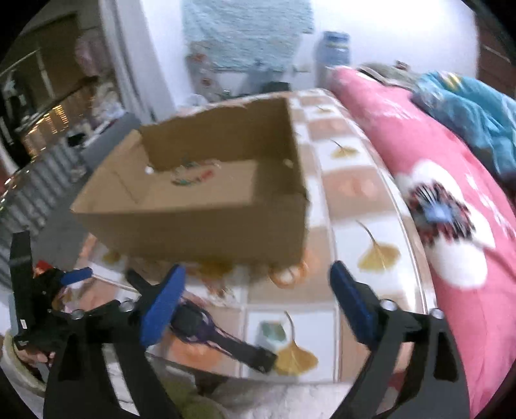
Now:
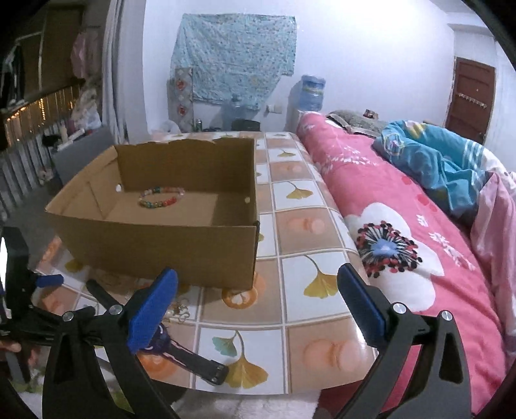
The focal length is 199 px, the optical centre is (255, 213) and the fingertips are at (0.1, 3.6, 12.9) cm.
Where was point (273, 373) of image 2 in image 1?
[323, 359]
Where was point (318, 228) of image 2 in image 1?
[368, 189]
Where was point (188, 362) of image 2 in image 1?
[234, 350]
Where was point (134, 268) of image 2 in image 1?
[173, 252]
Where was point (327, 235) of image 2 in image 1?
[379, 198]
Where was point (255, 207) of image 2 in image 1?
[300, 171]
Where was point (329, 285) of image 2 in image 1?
[384, 255]
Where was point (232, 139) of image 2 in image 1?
[263, 101]
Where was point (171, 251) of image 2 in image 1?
[210, 230]
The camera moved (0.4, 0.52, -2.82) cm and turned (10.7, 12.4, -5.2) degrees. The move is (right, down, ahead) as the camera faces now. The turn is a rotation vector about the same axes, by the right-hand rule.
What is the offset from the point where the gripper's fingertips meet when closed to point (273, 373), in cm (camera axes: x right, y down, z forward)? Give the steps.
Match in image 1: (323, 359)
Lens distortion: noticeable, but triangulation still works here
Corrected for the turn = (323, 359) rotated by (-10.7, -12.4, 5.2) degrees = (268, 421)
Shift in y = 421 - 373 = 48 px
Pixels from centre = 421 - 213 = 208 px
Depth = (focal length * move down - pixels from centre * move ahead) / shift = (199 * 0.52 - 208 * (-2.82)) / 48 = (103.48 - (-586.56)) / 48 = 690.04 / 48 = 14.4 cm
Right of the camera ≈ 1.7 cm
Down from the camera ≈ 15.5 cm
From the fingertips = (right, down, depth) - fingertips = (1.7, 15.5, 14.4) - (0.1, 3.6, 12.9) = (1.6, 11.9, 1.5) cm
Would the fingertips close on that exact spot? no
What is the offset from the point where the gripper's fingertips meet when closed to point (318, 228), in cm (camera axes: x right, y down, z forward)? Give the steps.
Match in image 1: (368, 189)
Lens distortion: too large to triangulate
Estimated depth ≈ 30.1 cm
Right of the camera ≈ 9.9 cm
Down from the camera ≈ 2.4 cm
From the fingertips = (right, down, depth) - fingertips = (9.9, 2.4, 30.1) - (0.1, 3.6, 12.9) = (9.8, -1.2, 17.2) cm
Would the fingertips close on that exact spot? no
